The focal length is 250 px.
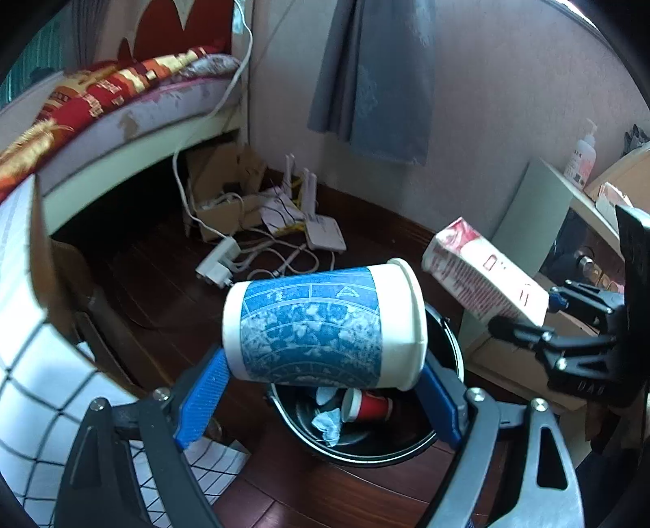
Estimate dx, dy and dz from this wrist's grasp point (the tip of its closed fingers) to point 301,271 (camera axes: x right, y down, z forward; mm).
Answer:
(-43, -51, 532)

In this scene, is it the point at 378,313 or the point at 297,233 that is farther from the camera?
the point at 297,233

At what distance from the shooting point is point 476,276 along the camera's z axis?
0.147 meters

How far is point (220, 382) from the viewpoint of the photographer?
3.70 inches

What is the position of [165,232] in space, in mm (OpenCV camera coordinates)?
(-526, -153, 732)

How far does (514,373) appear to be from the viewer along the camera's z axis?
1.343ft

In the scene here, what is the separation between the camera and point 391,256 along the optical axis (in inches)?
28.98

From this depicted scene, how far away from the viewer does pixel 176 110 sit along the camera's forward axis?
1.651ft

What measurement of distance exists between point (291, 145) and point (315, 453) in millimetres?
880

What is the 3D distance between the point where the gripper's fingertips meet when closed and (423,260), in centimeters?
10.5

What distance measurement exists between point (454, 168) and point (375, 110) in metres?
0.297

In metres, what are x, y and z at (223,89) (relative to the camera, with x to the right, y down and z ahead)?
(-0.308, -0.611, 0.596)

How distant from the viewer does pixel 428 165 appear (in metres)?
0.600

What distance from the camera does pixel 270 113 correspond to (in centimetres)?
73.8

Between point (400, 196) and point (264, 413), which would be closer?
point (264, 413)

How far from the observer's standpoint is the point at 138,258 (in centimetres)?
64.9

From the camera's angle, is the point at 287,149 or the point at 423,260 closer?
the point at 423,260

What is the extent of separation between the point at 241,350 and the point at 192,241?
73.2 centimetres

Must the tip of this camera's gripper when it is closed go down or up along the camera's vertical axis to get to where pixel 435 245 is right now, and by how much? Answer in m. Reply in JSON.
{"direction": "up", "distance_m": 0.058}

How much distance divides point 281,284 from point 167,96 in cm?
72.4

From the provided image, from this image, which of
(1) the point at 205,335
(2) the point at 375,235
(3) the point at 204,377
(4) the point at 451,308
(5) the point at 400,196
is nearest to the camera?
(3) the point at 204,377

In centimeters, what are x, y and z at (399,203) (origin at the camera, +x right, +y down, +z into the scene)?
(25.9, -23.4, 73.2)

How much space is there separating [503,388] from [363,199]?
28.32 inches

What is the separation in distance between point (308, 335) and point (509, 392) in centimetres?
67.7

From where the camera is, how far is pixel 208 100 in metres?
0.576

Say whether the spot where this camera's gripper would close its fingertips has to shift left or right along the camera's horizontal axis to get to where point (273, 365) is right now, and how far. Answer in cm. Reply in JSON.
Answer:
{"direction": "left", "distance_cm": 1.8}

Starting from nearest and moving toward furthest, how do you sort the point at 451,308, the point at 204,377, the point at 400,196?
the point at 204,377, the point at 451,308, the point at 400,196
